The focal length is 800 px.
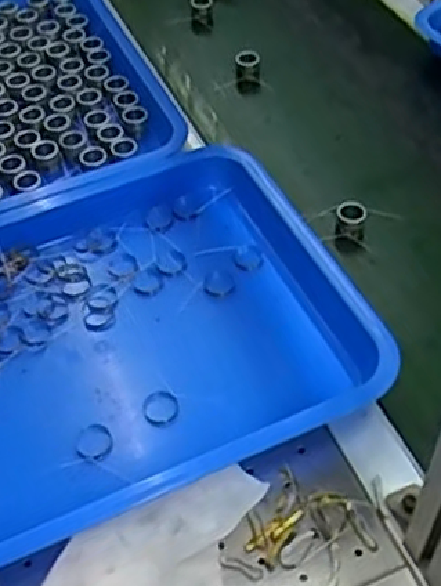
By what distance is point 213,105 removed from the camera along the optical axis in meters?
0.824

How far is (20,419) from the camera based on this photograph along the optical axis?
1.920 ft

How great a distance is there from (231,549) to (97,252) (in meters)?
0.279

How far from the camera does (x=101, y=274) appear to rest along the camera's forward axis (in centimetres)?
66.7

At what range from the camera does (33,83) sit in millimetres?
805

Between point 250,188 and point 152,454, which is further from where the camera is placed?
point 250,188

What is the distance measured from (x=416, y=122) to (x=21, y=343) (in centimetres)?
43.6

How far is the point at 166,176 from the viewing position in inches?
28.00

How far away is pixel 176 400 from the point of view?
0.593 metres

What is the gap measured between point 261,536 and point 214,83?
0.491m

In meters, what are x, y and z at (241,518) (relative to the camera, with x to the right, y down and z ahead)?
(0.013, 0.145, 0.526)

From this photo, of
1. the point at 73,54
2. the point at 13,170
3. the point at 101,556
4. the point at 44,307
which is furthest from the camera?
the point at 73,54

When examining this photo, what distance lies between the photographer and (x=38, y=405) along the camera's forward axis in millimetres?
592

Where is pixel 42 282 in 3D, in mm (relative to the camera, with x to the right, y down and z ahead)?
(-147, -9, 660)

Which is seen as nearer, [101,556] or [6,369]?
[101,556]

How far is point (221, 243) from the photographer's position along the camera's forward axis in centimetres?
69.4

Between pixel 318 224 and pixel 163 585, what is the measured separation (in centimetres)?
33.8

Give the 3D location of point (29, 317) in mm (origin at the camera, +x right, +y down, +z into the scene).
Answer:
(-153, 19, 642)

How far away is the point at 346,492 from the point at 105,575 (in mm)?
167

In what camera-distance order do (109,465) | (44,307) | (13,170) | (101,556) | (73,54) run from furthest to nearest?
(73,54) > (13,170) > (44,307) > (109,465) > (101,556)

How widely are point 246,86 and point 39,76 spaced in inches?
8.48

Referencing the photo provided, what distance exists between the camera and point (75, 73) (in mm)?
813

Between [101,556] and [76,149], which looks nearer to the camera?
[101,556]
